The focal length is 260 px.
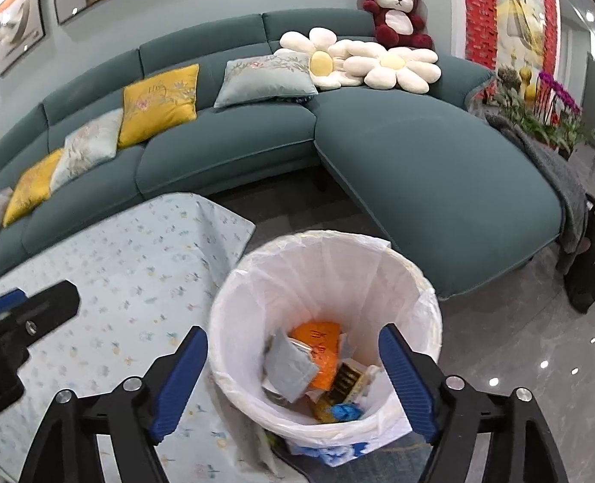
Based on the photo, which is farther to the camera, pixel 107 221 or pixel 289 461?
pixel 107 221

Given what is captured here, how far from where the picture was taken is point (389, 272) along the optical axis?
324 millimetres

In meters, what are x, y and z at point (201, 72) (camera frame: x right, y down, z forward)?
(-0.483, -0.882, 1.105)

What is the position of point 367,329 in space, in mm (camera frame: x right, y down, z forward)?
(113, 140, 403)

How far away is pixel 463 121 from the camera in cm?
75.1

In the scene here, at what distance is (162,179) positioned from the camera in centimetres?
84.1

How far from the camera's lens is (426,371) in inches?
3.08

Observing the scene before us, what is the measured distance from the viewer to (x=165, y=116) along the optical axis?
37.36 inches

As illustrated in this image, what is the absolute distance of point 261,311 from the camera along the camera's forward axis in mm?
354

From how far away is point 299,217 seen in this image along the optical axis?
109.1 cm

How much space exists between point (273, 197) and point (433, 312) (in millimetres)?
1030

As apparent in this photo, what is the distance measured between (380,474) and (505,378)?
0.46m

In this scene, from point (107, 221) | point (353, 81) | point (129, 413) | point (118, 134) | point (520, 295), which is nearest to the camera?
point (129, 413)

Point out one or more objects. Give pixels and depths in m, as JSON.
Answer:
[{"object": "grey packet", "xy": [292, 366], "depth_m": 0.335}, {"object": "blue scrap", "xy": [345, 411], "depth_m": 0.295}, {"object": "white liner", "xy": [326, 252], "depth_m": 0.359}, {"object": "orange wrapper", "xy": [320, 338], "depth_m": 0.403}, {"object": "pale floral cloth", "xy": [141, 282], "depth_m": 0.353}]

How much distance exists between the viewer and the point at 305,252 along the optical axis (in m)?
0.35

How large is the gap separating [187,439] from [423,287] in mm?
300

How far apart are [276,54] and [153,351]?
129.3 centimetres

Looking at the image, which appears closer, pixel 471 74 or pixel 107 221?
pixel 107 221
